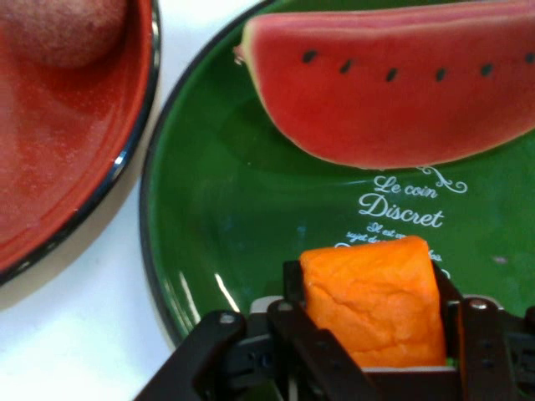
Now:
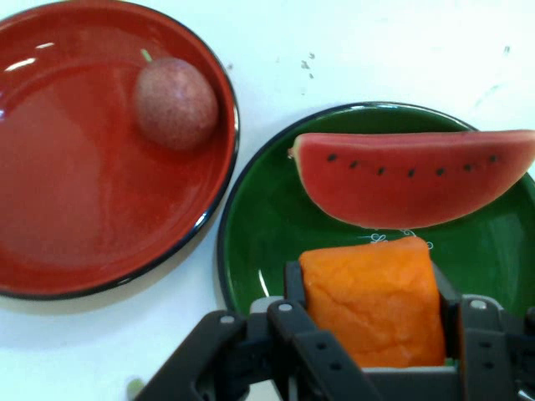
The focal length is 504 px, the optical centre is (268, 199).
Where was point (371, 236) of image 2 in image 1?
[374, 180]
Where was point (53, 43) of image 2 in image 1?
out of view
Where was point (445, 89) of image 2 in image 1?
out of view
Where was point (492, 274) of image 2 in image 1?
out of view
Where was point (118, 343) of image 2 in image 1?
[4, 369]
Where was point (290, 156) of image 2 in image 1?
[238, 60]
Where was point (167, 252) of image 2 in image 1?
[57, 231]
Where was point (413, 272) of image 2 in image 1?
moved
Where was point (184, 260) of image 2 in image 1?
[96, 235]
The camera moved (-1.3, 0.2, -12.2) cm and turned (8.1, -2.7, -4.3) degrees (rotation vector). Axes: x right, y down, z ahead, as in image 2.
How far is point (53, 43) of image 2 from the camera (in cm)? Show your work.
Same point in image 1: out of view, so can't triangulate
Depth ~ 41.0 cm
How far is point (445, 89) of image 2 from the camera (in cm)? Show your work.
Same point in image 1: out of view, so can't triangulate
Depth ~ 41.2 cm
